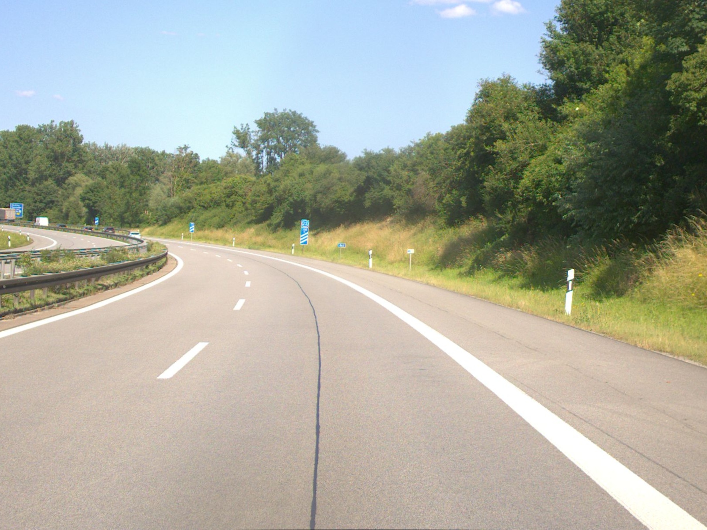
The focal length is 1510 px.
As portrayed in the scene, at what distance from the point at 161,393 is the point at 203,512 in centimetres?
673

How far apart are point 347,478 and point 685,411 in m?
4.96

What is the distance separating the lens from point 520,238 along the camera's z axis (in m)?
65.8

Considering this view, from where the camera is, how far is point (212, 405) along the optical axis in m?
14.1

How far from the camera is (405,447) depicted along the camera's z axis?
11.2 m

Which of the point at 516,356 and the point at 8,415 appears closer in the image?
the point at 8,415

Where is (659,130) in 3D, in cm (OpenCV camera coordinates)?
(864, -376, 4282)

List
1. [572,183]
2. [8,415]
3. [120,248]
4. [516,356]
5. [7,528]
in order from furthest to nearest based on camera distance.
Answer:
[120,248] → [572,183] → [516,356] → [8,415] → [7,528]

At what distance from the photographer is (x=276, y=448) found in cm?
1122

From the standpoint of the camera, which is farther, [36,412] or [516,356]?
[516,356]

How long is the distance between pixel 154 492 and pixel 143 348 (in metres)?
12.4

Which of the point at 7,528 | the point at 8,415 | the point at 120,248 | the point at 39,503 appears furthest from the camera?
the point at 120,248

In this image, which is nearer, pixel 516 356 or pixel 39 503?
pixel 39 503

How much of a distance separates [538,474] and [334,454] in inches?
66.2

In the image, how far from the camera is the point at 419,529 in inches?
320

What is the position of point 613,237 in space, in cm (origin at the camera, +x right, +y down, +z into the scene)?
(865, -90, 5026)

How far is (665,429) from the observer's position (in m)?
12.3

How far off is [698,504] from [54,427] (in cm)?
585

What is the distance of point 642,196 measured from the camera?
44.9m

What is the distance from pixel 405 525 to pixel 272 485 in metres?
1.53

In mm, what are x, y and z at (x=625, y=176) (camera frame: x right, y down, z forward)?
(8231, -2641, 45741)

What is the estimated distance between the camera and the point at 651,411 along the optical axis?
1362 cm

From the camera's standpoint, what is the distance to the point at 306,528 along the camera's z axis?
320 inches
